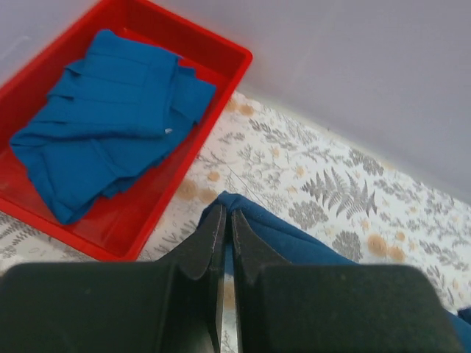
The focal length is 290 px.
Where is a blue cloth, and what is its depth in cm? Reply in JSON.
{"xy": [123, 106], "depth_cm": 45.9}
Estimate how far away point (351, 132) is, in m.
0.599
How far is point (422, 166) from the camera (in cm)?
59.9
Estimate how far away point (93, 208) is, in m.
0.438
